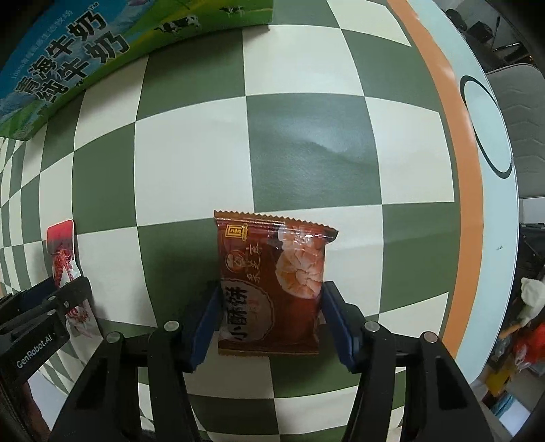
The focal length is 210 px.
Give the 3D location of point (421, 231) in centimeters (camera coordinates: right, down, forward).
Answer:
(10.4, 0.0, 11.8)

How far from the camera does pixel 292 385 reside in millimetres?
133

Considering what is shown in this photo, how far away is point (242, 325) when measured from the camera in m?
0.11

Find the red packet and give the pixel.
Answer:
(61,244)

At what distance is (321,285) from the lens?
0.362 feet

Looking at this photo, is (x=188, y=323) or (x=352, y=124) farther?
(x=352, y=124)

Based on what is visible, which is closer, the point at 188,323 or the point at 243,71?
the point at 188,323

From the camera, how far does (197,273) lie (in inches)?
4.80

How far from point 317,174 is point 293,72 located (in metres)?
0.07

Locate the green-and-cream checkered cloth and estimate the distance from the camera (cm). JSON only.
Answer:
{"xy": [306, 153], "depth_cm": 11.3}

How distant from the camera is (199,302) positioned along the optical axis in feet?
0.30

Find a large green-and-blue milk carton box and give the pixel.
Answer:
(68, 51)

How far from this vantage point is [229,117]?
0.11m

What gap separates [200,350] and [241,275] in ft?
0.15

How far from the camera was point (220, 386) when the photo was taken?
0.13 metres

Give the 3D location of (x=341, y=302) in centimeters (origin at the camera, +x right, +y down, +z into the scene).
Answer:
(3.4, 3.5, 9.4)

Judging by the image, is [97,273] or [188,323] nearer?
[188,323]

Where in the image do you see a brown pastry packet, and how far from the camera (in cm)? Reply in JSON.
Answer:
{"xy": [272, 244], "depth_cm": 10.7}

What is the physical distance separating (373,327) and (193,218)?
0.357 feet

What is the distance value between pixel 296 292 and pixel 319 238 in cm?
3.1

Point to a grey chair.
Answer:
[517, 119]

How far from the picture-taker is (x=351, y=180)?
0.12 m
